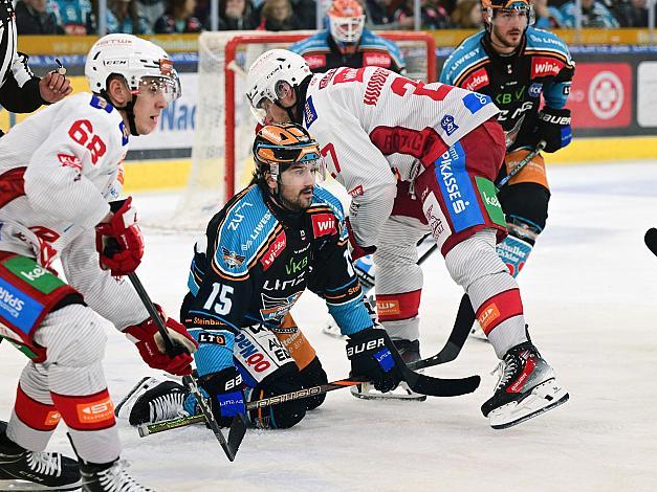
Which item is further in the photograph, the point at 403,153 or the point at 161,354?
the point at 403,153

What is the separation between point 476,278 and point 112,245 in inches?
68.2

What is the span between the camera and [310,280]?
7.08 m

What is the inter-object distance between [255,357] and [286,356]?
0.33ft

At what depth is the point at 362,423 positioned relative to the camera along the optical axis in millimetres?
6977

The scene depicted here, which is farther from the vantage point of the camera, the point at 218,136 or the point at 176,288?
the point at 218,136

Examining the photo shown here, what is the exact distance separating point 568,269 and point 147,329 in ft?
20.4

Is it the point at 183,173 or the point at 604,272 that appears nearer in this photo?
the point at 604,272

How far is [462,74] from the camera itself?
924 cm

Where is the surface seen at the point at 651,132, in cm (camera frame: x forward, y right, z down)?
(2131, 261, -92)

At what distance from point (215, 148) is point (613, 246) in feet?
9.30

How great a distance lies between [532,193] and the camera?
30.0ft

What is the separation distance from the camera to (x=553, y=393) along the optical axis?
21.9ft

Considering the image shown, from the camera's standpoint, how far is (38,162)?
5021mm

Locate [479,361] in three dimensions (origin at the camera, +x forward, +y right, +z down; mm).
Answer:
(8479, 485, 372)

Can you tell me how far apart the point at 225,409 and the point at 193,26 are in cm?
1185

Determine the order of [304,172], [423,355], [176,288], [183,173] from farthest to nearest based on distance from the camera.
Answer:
1. [183,173]
2. [176,288]
3. [423,355]
4. [304,172]

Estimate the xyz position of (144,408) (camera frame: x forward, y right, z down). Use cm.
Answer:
(697, -49, 43)

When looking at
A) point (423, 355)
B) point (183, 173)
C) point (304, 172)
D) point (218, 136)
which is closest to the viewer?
point (304, 172)

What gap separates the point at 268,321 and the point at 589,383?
108 cm

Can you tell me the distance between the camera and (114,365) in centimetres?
835

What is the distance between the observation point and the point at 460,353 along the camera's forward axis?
8705 millimetres

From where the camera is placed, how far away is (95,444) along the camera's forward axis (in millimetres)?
5092
